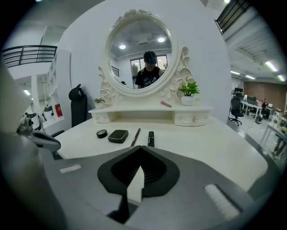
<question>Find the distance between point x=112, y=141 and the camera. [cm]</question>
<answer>23.2 cm.</answer>
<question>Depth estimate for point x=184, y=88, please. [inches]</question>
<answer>10.5 in.</answer>
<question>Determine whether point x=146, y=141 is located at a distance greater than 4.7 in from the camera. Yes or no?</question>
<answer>Yes.</answer>
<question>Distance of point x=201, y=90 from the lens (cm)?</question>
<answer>31.0 cm.</answer>
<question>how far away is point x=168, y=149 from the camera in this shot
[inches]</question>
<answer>7.2 in.</answer>
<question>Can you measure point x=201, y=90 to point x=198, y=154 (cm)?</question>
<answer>35.3 cm.</answer>
